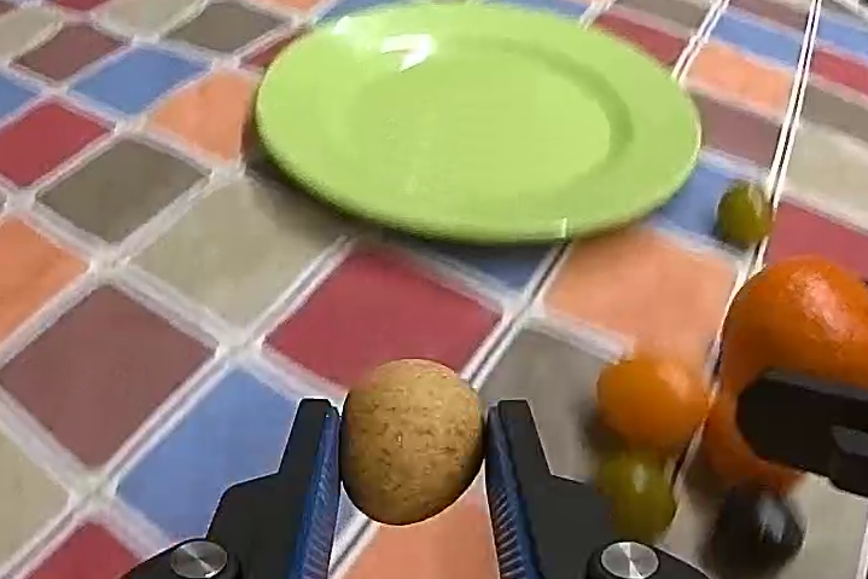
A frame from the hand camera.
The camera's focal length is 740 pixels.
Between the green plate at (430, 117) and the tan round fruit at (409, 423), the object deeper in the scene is the green plate.
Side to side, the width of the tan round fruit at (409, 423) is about 2.2 centimetres.
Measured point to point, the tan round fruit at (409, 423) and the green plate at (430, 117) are 27.2 centimetres apart.
